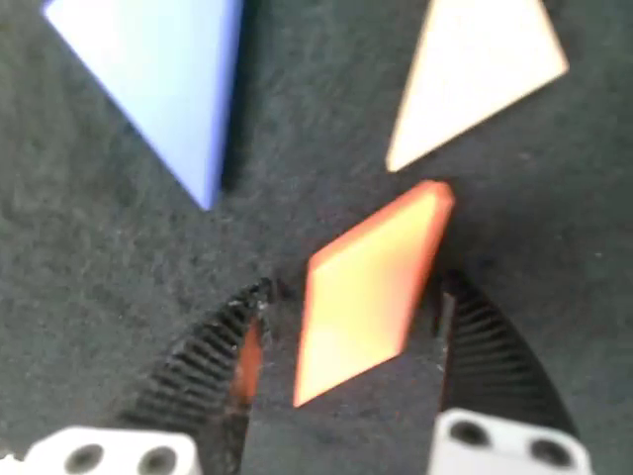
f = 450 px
the orange parallelogram located at <371, 286> depth from viewpoint: 11 cm
shallower of the purple triangle located at <163, 68> and the spot at <628, 402>: the purple triangle located at <163, 68>
depth at the spot at <169, 356>: 10 cm
the spot at <616, 230> compared to the spot at <157, 30>, nearer: the spot at <157, 30>
the spot at <280, 44> depth from viewpoint: 9 cm
camera range to the spot at <227, 39>: 8 cm
